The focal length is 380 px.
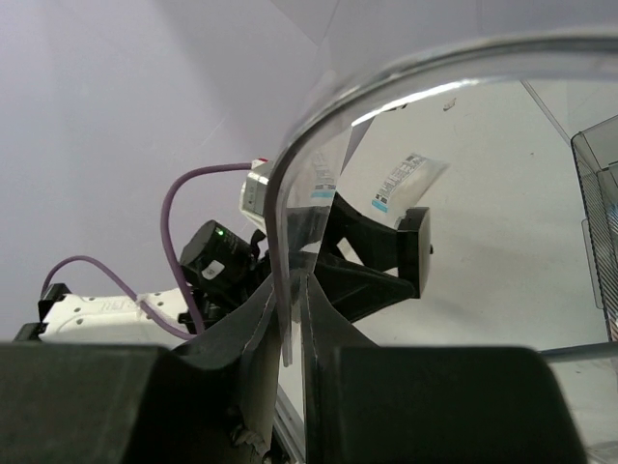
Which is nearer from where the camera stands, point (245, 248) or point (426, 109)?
point (245, 248)

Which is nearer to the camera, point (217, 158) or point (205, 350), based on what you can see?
point (205, 350)

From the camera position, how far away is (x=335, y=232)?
39.1 centimetres

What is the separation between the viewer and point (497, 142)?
0.599 m

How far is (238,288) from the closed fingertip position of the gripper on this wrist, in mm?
247

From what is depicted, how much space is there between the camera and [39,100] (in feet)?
2.328

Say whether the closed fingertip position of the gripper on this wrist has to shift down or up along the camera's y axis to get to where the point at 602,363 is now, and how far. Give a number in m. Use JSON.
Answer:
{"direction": "down", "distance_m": 0.098}

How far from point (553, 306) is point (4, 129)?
3.036 feet

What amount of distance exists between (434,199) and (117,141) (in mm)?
640

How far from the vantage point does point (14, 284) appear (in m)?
0.750

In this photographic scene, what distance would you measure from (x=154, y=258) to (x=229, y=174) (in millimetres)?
257

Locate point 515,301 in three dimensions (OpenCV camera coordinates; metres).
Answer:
(0.245, 0.075, 0.447)

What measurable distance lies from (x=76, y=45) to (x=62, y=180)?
260 mm

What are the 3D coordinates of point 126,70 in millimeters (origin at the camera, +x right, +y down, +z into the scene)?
(-372, -340, 760)

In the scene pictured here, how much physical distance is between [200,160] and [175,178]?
6.8cm

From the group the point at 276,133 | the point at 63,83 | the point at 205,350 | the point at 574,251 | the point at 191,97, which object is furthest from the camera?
the point at 276,133

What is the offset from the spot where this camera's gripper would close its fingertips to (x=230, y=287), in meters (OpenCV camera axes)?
(-0.074, 0.034, 0.238)

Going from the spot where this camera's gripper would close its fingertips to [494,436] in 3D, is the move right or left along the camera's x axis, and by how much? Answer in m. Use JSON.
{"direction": "right", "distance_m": 0.021}

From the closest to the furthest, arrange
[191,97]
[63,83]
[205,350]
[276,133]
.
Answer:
[205,350]
[63,83]
[191,97]
[276,133]

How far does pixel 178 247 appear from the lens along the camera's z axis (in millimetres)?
876

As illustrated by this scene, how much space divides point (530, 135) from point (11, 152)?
2.967 feet

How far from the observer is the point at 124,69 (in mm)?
758

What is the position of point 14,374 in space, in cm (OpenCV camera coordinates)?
(-2.5, 1.2, 3.2)

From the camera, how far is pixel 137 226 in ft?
2.714

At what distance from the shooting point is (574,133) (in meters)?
0.498

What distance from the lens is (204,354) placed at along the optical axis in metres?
0.072

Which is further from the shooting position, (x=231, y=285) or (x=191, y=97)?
(x=191, y=97)
